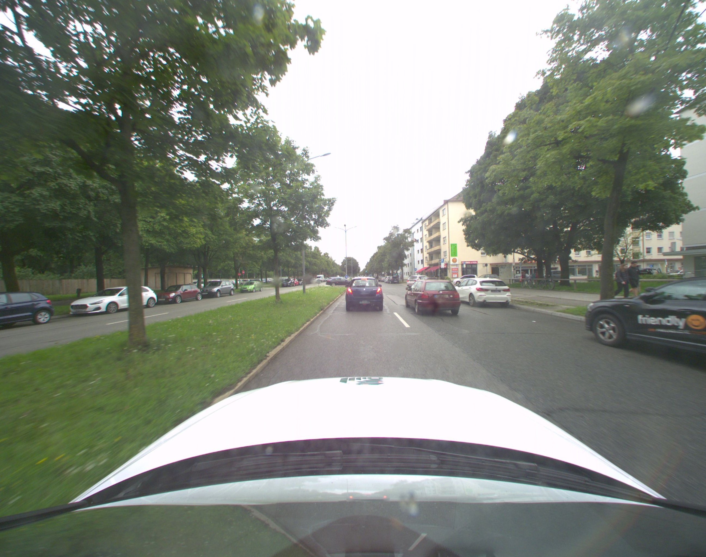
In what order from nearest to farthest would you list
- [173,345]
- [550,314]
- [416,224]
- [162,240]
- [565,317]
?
1. [173,345]
2. [565,317]
3. [550,314]
4. [162,240]
5. [416,224]

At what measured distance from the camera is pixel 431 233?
2479 inches

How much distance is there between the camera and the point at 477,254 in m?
48.6

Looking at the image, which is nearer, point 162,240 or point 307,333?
point 307,333

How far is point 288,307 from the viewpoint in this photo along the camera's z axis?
11.6 meters

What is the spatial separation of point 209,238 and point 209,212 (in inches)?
1129

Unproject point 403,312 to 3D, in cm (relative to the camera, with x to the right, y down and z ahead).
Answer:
(190, 146, 1109)

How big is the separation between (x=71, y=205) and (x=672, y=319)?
2077 cm

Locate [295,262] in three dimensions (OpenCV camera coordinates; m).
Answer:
(-14.57, -3.27, 61.85)

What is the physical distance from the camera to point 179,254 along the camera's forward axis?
112 feet

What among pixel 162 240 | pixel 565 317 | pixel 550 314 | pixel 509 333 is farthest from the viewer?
pixel 162 240

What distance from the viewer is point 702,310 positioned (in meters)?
4.14

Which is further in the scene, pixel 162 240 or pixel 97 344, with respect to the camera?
pixel 162 240

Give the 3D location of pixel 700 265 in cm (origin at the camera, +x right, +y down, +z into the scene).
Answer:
(2893, -95, 2231)

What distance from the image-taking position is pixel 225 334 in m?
6.37

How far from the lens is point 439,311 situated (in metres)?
9.51

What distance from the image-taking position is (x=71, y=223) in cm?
1506

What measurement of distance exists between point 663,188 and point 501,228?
25.8 ft

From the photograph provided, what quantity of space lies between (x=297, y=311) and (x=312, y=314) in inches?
32.2

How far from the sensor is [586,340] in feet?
20.5

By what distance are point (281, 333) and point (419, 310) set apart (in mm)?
5511

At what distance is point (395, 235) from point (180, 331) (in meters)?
50.0

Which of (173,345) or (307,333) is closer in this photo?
(173,345)
